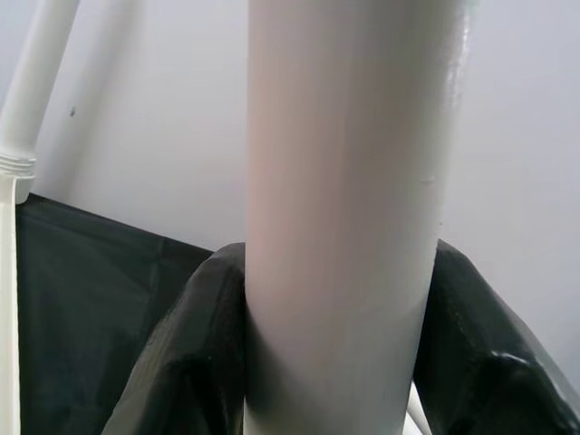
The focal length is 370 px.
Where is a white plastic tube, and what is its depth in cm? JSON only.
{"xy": [351, 190], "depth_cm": 5.6}
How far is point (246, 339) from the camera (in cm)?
6.9
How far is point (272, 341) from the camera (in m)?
0.07
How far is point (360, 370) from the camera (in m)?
0.06
